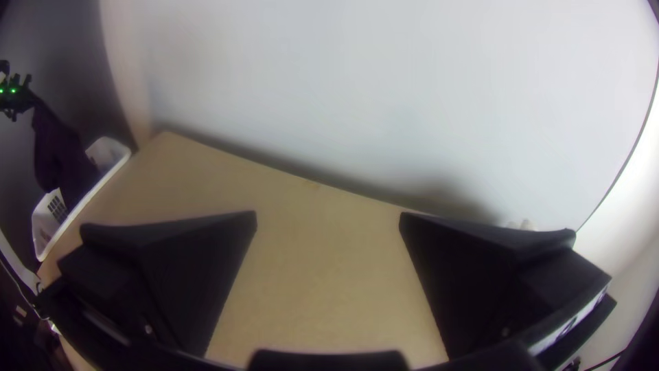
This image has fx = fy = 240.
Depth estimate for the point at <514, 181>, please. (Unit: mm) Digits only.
478
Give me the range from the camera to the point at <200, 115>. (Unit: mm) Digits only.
772
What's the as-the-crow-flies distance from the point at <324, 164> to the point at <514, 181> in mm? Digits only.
542
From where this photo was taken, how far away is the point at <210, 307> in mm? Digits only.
62
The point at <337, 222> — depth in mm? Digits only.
464
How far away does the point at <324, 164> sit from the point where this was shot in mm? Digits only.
683
